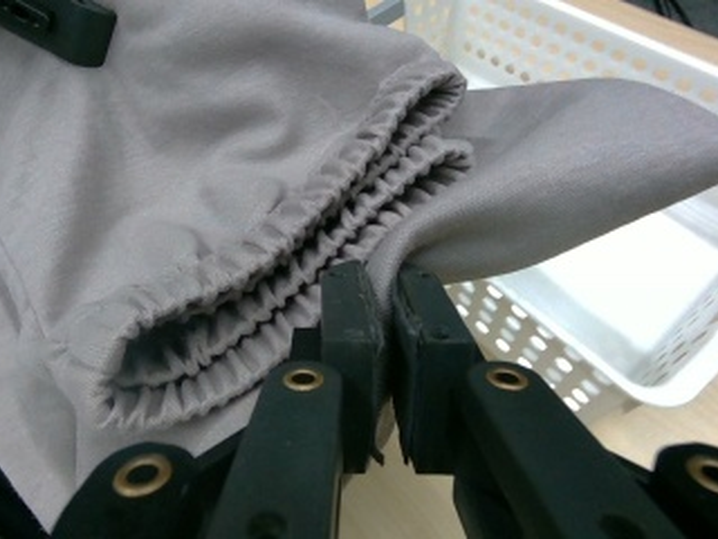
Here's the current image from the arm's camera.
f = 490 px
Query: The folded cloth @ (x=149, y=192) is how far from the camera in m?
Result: 0.171
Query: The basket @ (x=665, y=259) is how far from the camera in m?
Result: 0.330
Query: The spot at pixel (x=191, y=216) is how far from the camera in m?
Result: 0.160
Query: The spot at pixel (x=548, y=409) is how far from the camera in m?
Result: 0.065
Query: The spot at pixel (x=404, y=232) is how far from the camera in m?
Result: 0.103
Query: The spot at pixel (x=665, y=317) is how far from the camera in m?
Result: 0.308
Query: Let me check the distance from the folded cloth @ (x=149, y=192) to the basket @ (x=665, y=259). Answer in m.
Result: 0.319
